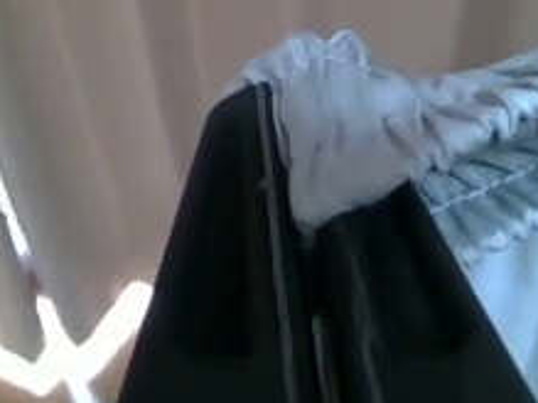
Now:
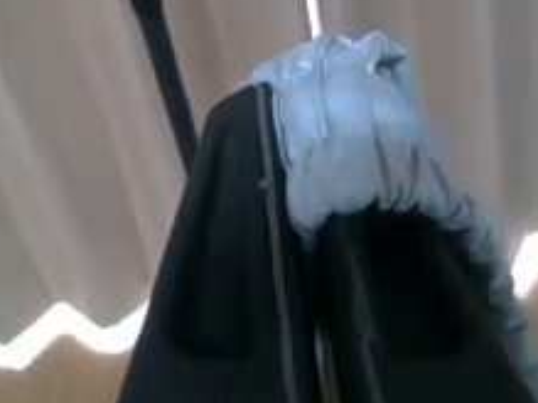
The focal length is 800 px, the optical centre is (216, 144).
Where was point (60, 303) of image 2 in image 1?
out of view
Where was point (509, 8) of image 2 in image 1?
[167, 24]
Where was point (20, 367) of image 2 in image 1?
out of view
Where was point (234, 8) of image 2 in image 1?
out of view
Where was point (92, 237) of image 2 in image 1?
out of view
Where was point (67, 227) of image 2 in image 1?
out of view
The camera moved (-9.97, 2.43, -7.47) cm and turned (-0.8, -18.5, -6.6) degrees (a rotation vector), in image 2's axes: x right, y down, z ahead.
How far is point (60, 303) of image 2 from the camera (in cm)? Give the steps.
Match in image 1: out of view, so can't triangulate
Estimated depth ≈ 131.9 cm
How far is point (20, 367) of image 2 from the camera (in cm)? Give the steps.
Match in image 1: out of view, so can't triangulate
Estimated depth ≈ 129.7 cm
